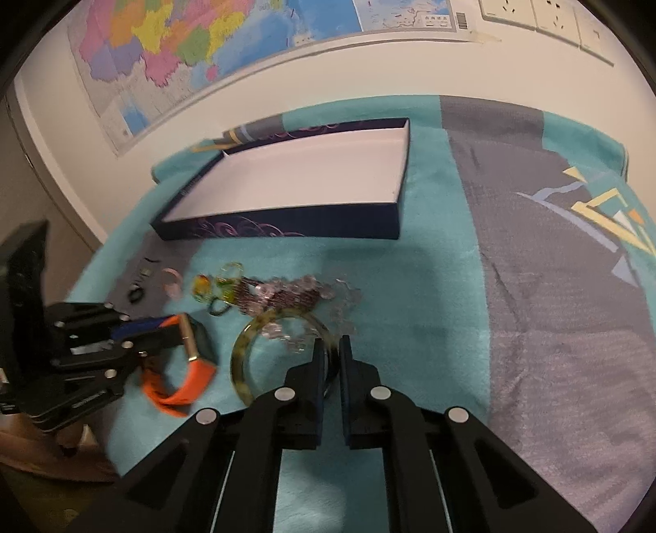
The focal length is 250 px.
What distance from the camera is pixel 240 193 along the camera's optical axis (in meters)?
0.282

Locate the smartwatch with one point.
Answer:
(193, 349)

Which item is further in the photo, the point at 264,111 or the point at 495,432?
the point at 264,111

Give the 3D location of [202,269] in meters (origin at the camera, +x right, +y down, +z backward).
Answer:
(-0.119, -0.013, -0.214)

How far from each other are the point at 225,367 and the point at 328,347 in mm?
70

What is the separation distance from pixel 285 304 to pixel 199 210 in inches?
8.87

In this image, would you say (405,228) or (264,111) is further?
(264,111)

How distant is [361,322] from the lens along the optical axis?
14.1 centimetres

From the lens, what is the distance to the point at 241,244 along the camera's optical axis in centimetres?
21.8

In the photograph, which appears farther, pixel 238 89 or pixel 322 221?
pixel 238 89

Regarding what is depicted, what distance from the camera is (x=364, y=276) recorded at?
16.0 centimetres

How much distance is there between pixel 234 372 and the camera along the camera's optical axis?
0.428ft

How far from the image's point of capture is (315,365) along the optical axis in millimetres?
93

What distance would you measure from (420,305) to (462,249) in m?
0.054

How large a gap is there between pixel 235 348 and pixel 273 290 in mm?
44

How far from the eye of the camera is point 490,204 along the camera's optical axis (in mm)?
169

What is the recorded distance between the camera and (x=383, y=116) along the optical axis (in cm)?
30.9

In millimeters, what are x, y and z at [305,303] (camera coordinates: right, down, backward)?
(-15, 12, -154)
